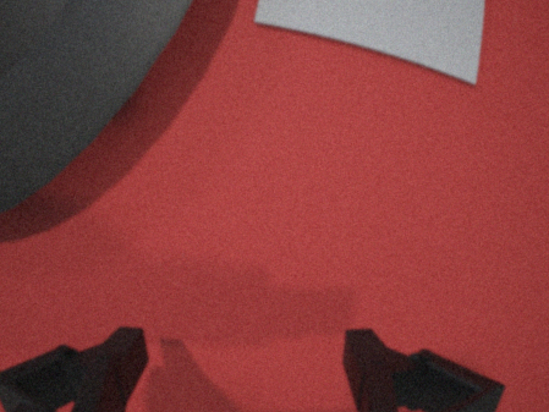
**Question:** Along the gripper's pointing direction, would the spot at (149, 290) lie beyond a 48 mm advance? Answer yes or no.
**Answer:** no

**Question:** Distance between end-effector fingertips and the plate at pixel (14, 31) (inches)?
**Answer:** 6.1 in

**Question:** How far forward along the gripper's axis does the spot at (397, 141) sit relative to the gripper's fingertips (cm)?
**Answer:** 2.1 cm

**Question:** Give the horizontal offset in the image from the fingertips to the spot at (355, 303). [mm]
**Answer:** right: 43 mm

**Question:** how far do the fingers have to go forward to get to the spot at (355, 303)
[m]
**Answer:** 0.021 m

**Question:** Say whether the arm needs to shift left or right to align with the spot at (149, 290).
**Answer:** left

